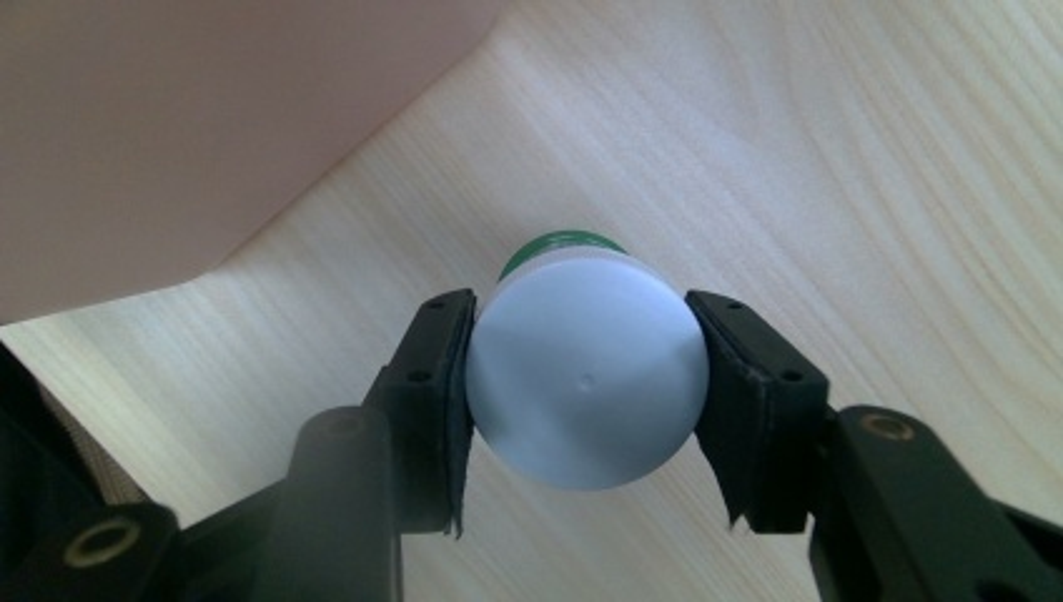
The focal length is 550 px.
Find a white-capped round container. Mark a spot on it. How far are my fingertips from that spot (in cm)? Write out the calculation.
Where the fingertips would meet: pixel (573, 332), depth ≈ 11.2 cm
White-capped round container: pixel (587, 357), depth ≈ 7.8 cm
Forward = object depth − fingertip depth = 7.8 − 11.2 = -3.4 cm
Right of the fingertips ≈ -0.1 cm
Down from the fingertips ≈ 0.2 cm
Straight-line distance = √(forward² + right² + down²) = √((-3.4)² + (-0.1)² + 0.2²) = 3.4 cm
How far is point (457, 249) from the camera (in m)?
0.177
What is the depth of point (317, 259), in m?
0.179
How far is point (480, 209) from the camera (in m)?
0.175
